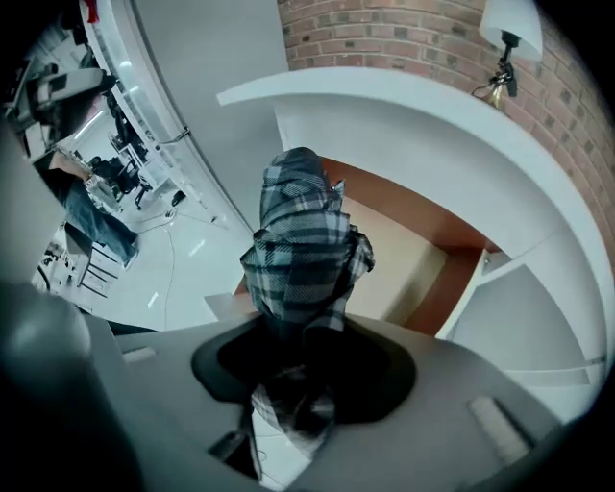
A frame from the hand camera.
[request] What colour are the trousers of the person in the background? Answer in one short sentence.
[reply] The person's trousers are blue.
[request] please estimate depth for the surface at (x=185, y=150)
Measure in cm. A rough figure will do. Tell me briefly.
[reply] The depth of the surface at (x=185, y=150) is 32cm.
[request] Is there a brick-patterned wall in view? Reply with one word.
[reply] Yes
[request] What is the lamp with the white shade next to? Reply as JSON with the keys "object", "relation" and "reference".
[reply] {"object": "lamp with white shade", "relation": "next to", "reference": "brick-patterned wall"}
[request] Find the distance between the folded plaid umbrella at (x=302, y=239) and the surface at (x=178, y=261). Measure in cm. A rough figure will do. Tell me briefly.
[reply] The distance of the folded plaid umbrella at (x=302, y=239) from the surface at (x=178, y=261) is about 147cm.
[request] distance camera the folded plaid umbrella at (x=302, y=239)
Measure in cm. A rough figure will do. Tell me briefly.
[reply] The depth of the folded plaid umbrella at (x=302, y=239) is 8cm.
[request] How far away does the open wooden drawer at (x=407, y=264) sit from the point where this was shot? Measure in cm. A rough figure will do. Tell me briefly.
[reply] The open wooden drawer at (x=407, y=264) appears at a camera distance of 23cm.
